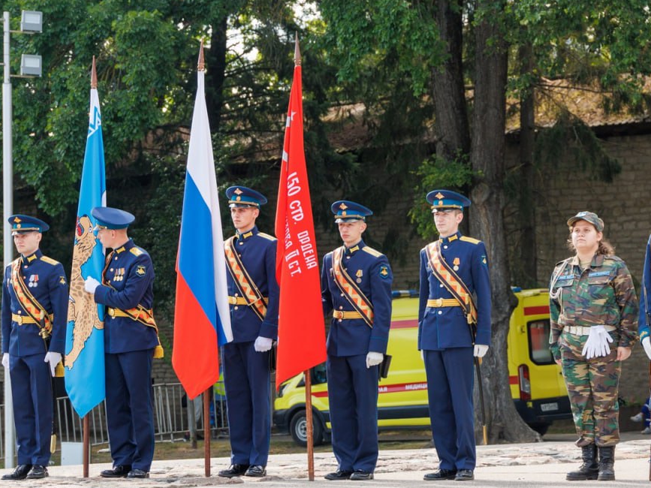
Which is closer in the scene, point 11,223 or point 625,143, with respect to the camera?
point 11,223

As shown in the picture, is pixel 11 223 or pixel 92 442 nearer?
pixel 11 223

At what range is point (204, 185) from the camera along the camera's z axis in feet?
34.0

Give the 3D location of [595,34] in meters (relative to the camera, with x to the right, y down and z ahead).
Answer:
(3.35, -2.61, 17.33)

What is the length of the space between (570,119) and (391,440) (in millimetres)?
6491

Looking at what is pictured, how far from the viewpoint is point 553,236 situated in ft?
87.3

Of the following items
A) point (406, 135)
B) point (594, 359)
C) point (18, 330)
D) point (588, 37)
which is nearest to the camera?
point (594, 359)

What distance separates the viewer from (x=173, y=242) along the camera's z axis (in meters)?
23.9

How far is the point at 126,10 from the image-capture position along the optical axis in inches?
849

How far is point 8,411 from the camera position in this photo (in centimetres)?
1755

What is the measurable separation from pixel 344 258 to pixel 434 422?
4.18 feet

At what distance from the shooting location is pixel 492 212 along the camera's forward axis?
758 inches

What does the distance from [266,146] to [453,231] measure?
16413 mm

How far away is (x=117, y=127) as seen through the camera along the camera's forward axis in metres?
21.3

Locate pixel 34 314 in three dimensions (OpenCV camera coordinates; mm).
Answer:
(-2162, 529, 10536)

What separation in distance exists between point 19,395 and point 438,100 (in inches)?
420

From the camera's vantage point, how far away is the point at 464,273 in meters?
9.29

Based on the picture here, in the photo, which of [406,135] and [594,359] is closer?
[594,359]

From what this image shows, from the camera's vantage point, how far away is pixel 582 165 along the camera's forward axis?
962 inches

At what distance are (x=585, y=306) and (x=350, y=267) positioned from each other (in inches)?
64.5

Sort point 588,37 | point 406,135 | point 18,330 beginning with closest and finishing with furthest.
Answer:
point 18,330, point 588,37, point 406,135

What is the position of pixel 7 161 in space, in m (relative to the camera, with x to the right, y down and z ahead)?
(-4.31, -1.12, 19.23)

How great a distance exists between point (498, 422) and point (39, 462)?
30.7ft
